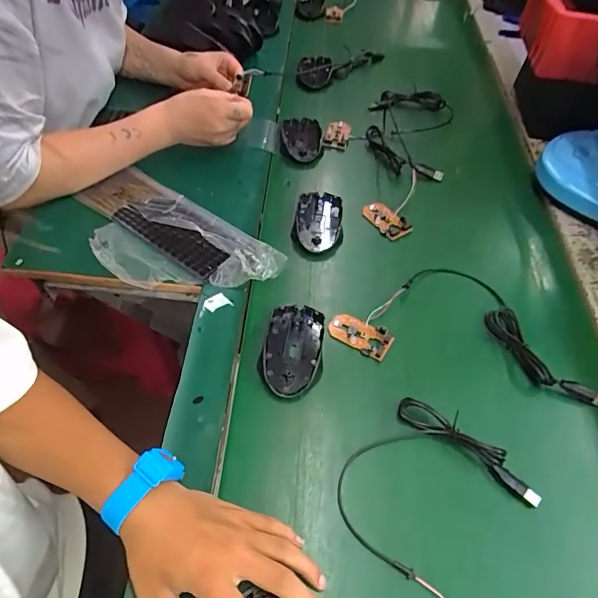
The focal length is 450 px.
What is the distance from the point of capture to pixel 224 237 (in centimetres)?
56.1

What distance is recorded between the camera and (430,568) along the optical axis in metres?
0.356

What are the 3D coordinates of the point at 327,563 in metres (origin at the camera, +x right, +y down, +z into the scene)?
(0.023, 0.217, 0.353)

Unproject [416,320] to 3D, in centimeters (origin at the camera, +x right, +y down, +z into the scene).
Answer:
(13.6, 2.7, 53.9)

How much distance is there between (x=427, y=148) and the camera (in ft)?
2.617

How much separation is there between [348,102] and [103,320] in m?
0.690

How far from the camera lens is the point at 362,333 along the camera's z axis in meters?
0.504

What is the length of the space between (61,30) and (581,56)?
0.711 metres

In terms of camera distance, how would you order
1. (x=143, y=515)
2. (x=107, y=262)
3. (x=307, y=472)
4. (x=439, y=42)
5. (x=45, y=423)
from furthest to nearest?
(x=439, y=42) > (x=107, y=262) > (x=307, y=472) > (x=45, y=423) > (x=143, y=515)

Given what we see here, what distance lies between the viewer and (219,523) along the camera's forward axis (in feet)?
1.084

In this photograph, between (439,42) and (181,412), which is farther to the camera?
(439,42)

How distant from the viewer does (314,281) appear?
1.844 ft

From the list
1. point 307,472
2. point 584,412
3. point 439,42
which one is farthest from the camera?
point 439,42

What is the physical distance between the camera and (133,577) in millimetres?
304

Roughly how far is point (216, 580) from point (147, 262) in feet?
1.188

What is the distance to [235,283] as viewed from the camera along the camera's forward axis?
519 millimetres

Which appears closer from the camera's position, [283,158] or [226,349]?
[226,349]

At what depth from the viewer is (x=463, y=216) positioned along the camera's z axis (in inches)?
26.94

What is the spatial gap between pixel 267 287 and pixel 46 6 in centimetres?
40.9

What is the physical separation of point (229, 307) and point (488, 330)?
293 millimetres

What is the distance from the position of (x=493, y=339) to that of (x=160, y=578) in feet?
1.338

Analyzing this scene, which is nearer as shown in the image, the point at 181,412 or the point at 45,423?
the point at 45,423

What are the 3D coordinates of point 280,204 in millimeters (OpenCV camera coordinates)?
(-29, -136, 687)
